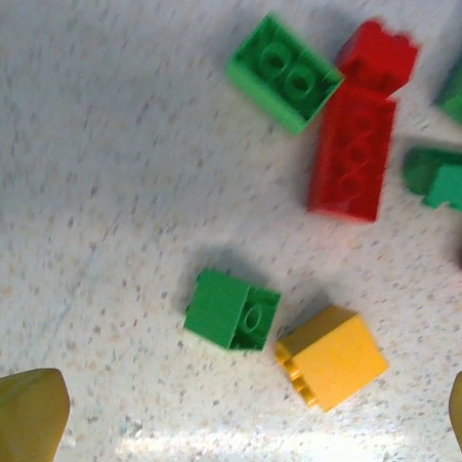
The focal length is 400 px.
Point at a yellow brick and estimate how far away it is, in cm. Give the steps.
Position in the image: (331, 357)
Endpoints: (292, 383), (369, 331)
Size in the image = sqrt((369 - 292)^2 + (383 - 331)^2) = 93 px
True size: about 4.6 cm
Depth = focal length * true size / size in the image = 400 * 4.6 / 93 = 19.8 cm
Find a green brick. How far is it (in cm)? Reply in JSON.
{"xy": [231, 309], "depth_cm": 17.8}
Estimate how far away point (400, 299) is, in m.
0.22
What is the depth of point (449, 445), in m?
0.23
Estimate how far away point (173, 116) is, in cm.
20.1
